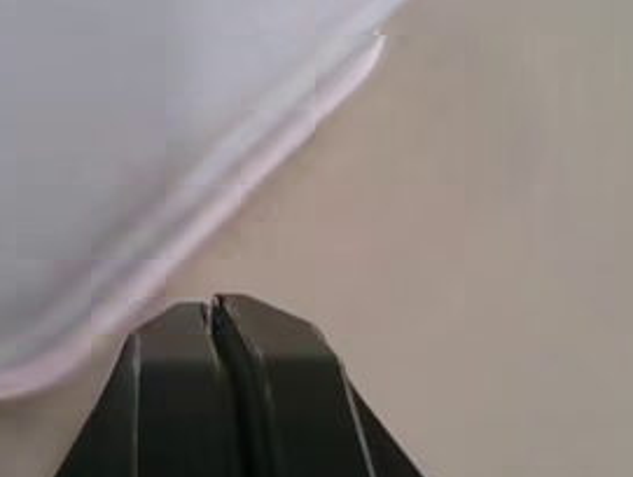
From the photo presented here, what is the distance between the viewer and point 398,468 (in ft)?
0.223

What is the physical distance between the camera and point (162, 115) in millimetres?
104

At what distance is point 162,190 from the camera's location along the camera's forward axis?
101 mm

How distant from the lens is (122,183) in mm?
100

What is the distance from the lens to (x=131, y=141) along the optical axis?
10.2cm

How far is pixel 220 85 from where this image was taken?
107 mm

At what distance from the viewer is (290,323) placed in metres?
0.082

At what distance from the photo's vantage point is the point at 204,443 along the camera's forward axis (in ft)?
0.213

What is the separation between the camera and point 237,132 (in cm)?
10.6

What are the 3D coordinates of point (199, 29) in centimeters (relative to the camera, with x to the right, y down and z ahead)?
(-1.4, -2.4, 10.9)

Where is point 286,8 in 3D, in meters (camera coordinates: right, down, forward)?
(-0.004, -0.027, 0.113)

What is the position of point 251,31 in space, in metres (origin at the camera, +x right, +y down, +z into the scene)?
(-0.008, -0.024, 0.111)

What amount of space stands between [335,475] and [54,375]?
1.55 inches
